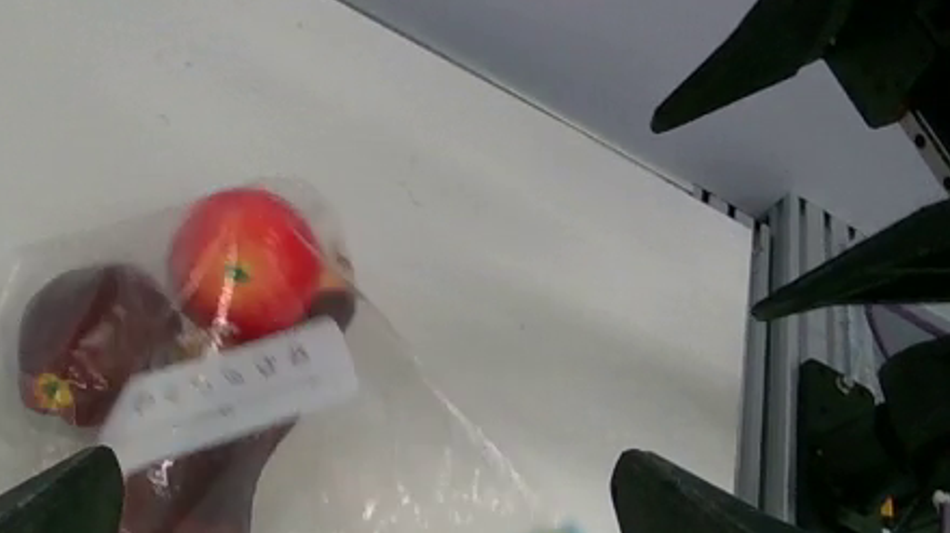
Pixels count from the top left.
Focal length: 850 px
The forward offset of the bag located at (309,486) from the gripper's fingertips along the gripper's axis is 17.9 cm.
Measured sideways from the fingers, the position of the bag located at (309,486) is 4.2 cm to the left.
